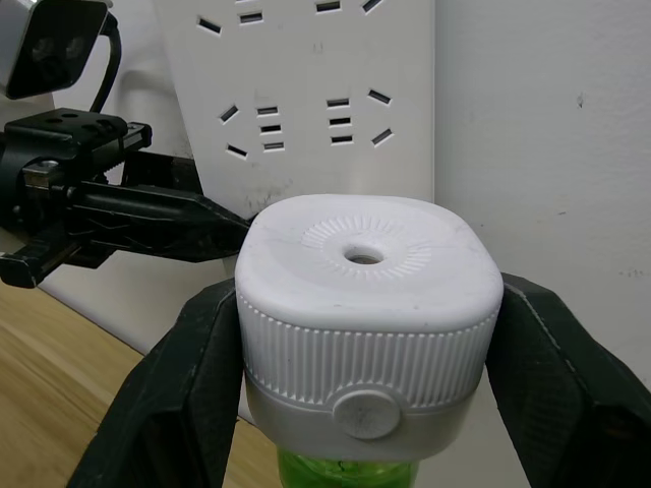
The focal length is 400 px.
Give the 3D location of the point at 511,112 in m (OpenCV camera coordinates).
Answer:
(0.068, -0.047, 0.144)

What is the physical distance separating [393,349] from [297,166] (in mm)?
85

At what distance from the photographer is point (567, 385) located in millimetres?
62

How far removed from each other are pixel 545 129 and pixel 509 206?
3.2 centimetres

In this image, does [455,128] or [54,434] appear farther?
[54,434]

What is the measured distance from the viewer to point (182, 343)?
0.227ft

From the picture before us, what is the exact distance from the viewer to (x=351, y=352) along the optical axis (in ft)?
0.234

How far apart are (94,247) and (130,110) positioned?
12.2 centimetres

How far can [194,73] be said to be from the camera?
0.125 meters

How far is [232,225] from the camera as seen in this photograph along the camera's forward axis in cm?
14.2

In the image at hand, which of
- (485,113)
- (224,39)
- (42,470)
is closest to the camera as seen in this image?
(224,39)

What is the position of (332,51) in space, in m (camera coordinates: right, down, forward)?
(0.002, -0.057, 0.120)

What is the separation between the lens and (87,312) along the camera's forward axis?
1.433 ft

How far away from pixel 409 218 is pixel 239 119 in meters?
0.066

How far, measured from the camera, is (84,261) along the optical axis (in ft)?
0.536

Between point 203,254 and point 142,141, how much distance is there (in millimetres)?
81

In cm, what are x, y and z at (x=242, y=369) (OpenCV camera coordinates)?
(-1.9, 2.9, 9.1)

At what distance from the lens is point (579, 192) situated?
14.6cm

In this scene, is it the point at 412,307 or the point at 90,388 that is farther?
the point at 90,388

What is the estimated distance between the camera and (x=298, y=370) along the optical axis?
0.075 meters

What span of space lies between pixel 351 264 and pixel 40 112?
0.154 m

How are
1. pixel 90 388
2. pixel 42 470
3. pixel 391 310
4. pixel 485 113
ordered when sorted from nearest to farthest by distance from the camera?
pixel 391 310 → pixel 485 113 → pixel 42 470 → pixel 90 388

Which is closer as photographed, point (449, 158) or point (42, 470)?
point (449, 158)
